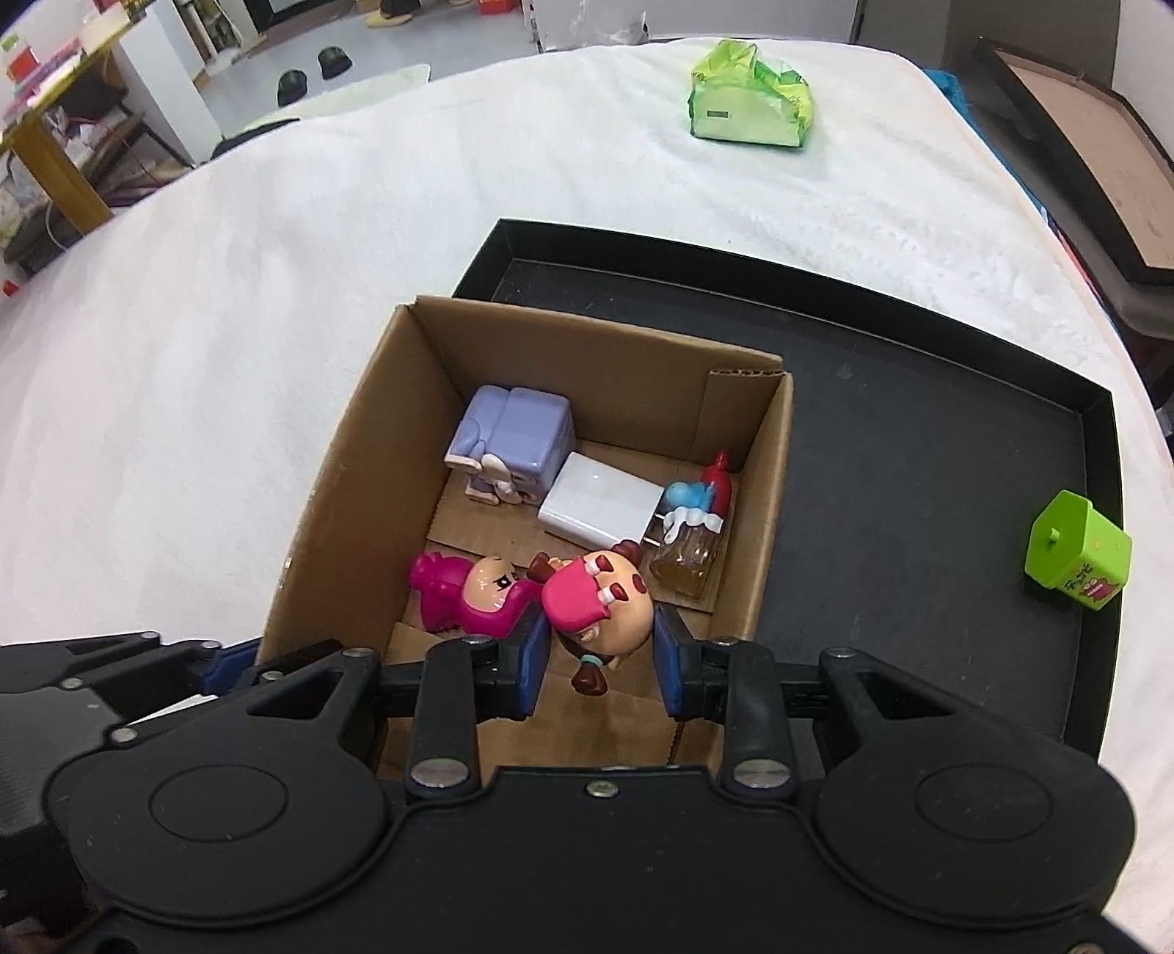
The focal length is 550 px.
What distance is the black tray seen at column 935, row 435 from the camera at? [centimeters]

Approximately 27.4 cm.

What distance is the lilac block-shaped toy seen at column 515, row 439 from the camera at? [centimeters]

Approximately 23.1 cm.

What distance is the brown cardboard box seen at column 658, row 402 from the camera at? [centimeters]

Approximately 22.5 cm.

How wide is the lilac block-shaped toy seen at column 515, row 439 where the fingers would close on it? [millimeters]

I'd estimate 49 mm.

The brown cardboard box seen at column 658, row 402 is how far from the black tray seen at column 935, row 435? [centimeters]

Estimated: 17.8 cm.

